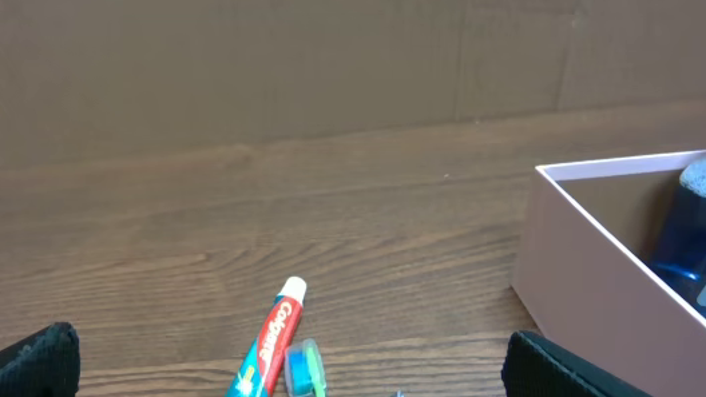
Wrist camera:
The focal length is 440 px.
Q1. Advance the TCP 9cm along its approach direction: would it remain short of the blue bottle?
A1. yep

Q2. To aim at the tube, where should the TCP go, across and up or down? Round it.
A2. left: 2cm / down: 14cm

Q3. What is the depth gap between the gripper fingertips and the tube, along the approach direction only? Round it.
A3. roughly 12cm

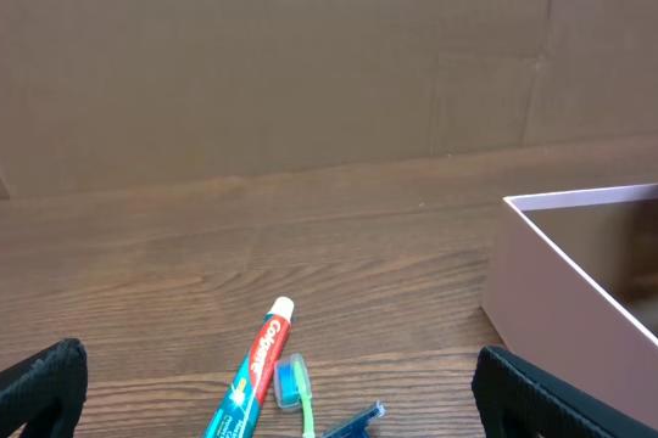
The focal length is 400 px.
Q4. Advance the TCP 5cm along its approach direction: would it remain short of the tube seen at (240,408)?
A4. yep

Q5. To aim at the tube, where should the TCP go, across and up or down? Round it.
A5. left: 3cm / down: 15cm

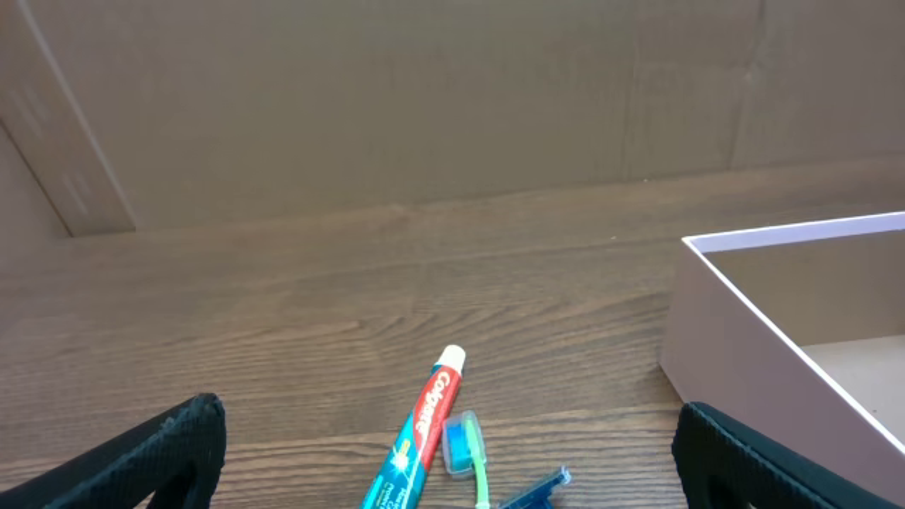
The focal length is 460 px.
Q6. To aim at the tube, where should the TCP go, across and up or down? Round it.
A6. left: 3cm / down: 15cm

